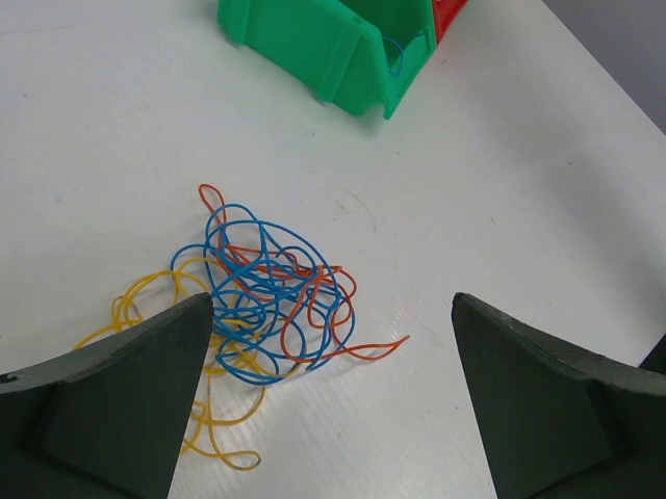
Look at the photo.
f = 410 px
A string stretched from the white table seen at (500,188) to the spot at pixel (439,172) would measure 6 cm.
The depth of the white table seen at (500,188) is 38 cm.
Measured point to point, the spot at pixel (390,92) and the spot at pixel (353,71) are 3 cm apart.
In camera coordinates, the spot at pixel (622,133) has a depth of 50 cm.
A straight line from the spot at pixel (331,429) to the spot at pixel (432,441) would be 7 cm long.
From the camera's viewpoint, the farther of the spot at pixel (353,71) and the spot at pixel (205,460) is the spot at pixel (353,71).
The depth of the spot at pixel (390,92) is 32 cm.
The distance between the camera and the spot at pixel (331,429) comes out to 24 cm.
